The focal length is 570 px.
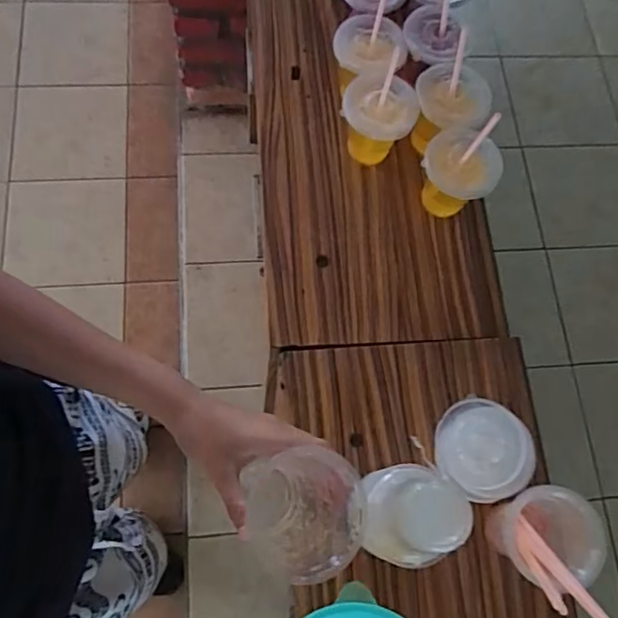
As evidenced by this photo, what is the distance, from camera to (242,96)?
1.373m

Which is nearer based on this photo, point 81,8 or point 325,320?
point 325,320

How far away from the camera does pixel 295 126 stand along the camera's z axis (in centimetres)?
78.4

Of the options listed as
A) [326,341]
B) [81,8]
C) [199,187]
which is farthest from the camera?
[81,8]

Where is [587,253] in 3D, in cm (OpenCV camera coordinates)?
(68.8, -13.8, 140.1)

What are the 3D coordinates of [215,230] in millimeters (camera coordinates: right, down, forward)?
(-217, -182, 1318)

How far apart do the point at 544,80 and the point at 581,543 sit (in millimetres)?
1435

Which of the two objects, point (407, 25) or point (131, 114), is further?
point (131, 114)

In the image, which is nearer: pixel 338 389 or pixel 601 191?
pixel 338 389

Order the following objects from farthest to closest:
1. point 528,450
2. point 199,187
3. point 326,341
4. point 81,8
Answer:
point 81,8 → point 199,187 → point 326,341 → point 528,450

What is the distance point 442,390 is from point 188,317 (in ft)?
2.386

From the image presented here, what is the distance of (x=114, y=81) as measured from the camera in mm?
1507

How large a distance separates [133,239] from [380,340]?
91.2 centimetres

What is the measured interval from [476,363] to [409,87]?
34.6 centimetres

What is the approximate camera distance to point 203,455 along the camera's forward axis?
406mm

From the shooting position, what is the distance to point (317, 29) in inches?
32.29

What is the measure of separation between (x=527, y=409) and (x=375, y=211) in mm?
312

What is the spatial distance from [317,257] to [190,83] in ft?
2.622

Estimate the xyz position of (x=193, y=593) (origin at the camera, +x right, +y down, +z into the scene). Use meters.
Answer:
(-0.222, 0.549, 1.095)

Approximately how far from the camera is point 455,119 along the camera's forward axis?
27.22 inches

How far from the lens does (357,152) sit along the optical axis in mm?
753

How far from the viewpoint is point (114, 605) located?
56.0cm

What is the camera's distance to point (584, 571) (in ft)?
1.678
